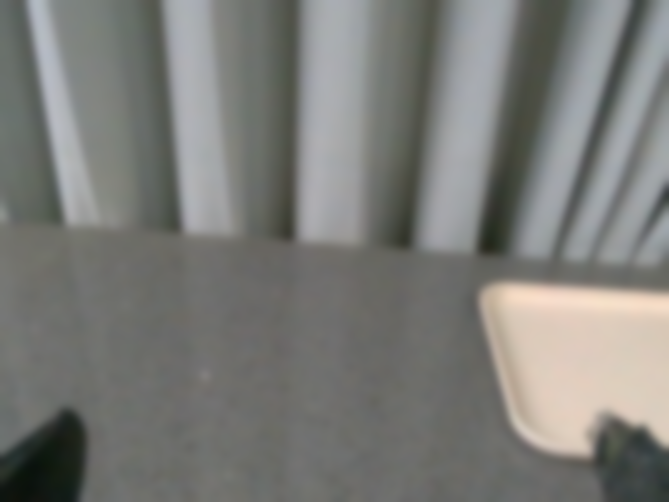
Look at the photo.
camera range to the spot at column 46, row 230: 71.6 cm
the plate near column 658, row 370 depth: 53.2 cm
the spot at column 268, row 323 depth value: 56.3 cm
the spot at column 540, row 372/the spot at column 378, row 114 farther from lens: the spot at column 378, row 114
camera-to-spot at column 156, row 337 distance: 53.1 cm
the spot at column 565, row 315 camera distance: 60.2 cm
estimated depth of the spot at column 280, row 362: 51.1 cm
